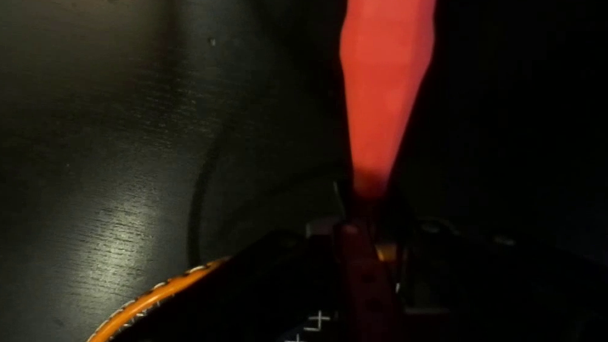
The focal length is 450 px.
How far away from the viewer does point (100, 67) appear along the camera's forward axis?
0.784 feet

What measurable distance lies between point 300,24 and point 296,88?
0.112 ft

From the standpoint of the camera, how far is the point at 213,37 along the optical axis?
230 millimetres

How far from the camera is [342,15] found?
0.730 feet

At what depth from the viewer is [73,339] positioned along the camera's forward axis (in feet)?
1.092

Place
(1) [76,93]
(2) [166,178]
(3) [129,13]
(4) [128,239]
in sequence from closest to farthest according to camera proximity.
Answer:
(3) [129,13]
(1) [76,93]
(2) [166,178]
(4) [128,239]

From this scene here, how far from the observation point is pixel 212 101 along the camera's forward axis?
24.5 centimetres

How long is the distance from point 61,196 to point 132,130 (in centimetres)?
6.9

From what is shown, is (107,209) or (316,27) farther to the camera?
(107,209)

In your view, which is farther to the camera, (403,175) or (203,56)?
(403,175)

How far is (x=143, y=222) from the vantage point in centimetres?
28.4

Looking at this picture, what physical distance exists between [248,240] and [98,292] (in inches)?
4.65

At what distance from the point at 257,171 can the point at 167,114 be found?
0.201 feet

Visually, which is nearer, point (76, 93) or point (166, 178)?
point (76, 93)

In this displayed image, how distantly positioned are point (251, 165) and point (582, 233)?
203 millimetres

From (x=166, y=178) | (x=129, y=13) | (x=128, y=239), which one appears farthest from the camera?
(x=128, y=239)

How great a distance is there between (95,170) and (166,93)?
70 mm

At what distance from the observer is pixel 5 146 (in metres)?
0.261

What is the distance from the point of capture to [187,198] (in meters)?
0.274

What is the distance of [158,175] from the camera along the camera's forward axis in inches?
10.54

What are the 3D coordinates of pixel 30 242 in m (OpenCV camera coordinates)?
(-0.183, 0.047, 0.292)

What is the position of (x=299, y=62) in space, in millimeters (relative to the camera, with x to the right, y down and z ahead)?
(-3, -57, 234)

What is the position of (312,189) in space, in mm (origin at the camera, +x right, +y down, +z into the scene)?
(5, 11, 269)
